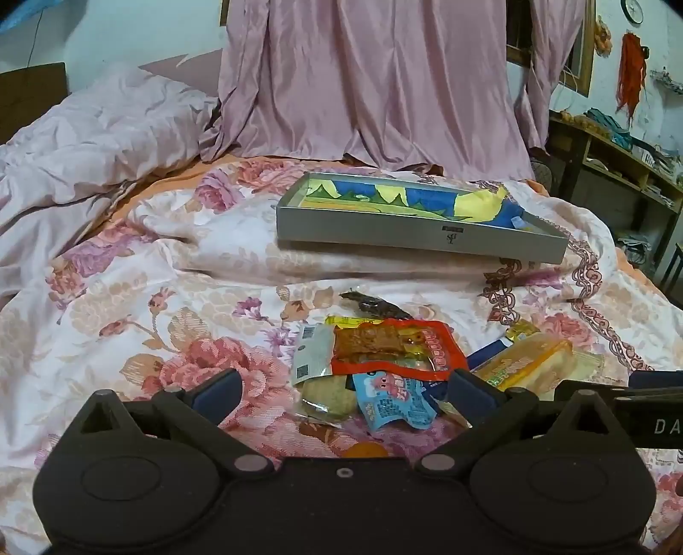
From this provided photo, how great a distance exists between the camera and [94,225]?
450 millimetres

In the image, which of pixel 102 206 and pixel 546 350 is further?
pixel 102 206

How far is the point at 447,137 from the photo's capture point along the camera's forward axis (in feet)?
3.12

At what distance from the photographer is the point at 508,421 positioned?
0.241 ft

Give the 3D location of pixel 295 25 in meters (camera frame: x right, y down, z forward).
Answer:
(-0.168, -0.906, 0.782)

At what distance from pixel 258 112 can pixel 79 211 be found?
2.347 feet

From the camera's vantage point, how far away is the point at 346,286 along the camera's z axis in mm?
381

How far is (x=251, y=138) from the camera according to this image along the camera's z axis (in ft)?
3.04

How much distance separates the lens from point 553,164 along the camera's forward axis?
3.585 ft

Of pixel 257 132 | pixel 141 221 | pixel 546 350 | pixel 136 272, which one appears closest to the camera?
pixel 546 350

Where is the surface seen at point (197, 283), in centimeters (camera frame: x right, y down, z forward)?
(-16.9, -1.3, 34.0)

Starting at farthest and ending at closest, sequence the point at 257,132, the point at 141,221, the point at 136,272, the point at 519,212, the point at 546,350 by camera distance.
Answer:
1. the point at 257,132
2. the point at 519,212
3. the point at 141,221
4. the point at 136,272
5. the point at 546,350

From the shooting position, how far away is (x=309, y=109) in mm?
923

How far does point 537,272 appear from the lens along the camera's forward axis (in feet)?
1.30

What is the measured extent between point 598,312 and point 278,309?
48.6 centimetres

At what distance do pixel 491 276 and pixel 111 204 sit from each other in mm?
718

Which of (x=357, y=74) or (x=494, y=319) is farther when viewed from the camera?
(x=357, y=74)

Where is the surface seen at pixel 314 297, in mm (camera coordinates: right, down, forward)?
(-35, 3, 371)

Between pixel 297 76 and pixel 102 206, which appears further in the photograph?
pixel 297 76

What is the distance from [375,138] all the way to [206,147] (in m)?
0.53

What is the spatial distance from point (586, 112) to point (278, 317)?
1837 millimetres

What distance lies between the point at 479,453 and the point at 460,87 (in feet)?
3.88

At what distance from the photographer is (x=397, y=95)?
0.87m
